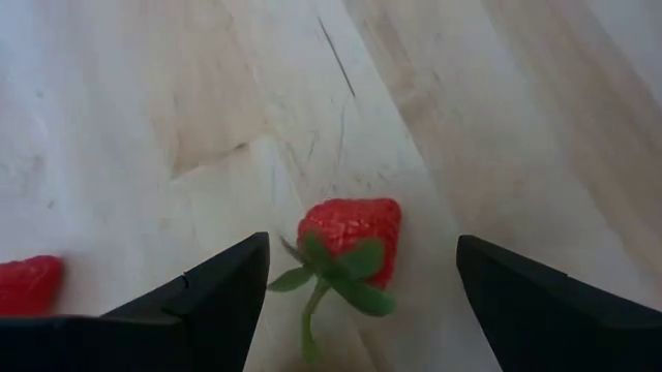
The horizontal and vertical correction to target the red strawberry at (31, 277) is 12.0 cm to the left and 1.6 cm down.
